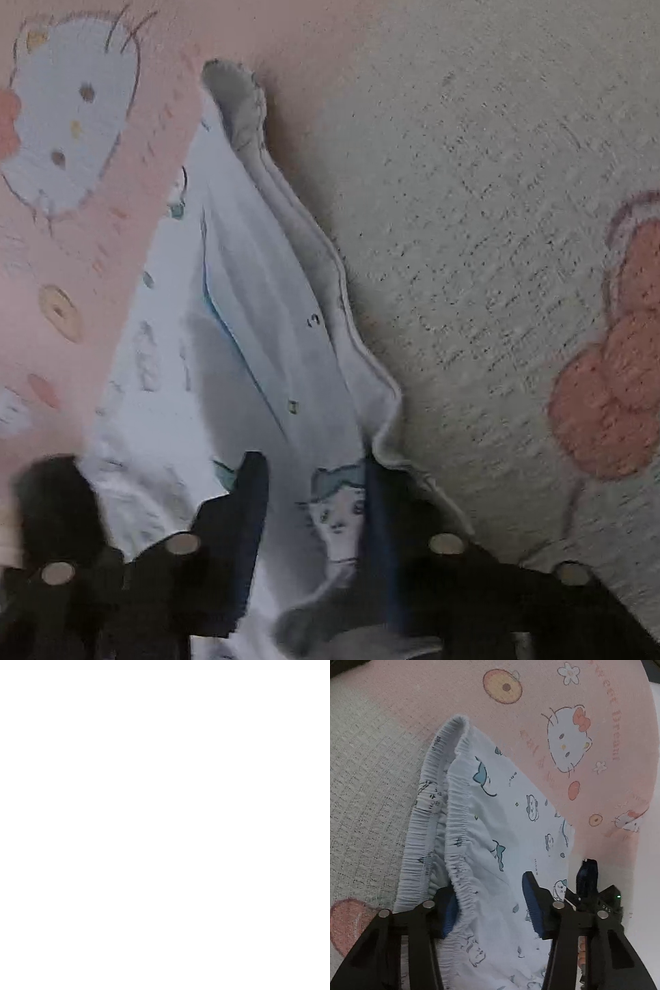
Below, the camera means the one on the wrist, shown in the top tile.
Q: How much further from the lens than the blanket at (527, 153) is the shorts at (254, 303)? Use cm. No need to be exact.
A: Looks like 7 cm.
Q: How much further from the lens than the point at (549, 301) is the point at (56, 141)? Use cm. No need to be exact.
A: Looks like 18 cm.
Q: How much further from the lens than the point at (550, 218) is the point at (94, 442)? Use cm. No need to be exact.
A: Looks like 26 cm.
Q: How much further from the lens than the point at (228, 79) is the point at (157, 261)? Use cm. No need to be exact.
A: Looks like 6 cm.
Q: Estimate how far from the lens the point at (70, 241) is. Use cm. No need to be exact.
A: About 28 cm.
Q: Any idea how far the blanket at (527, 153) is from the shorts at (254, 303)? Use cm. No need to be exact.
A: About 9 cm, straight-line.
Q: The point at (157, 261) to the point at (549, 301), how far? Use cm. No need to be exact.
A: Somewhere around 18 cm.
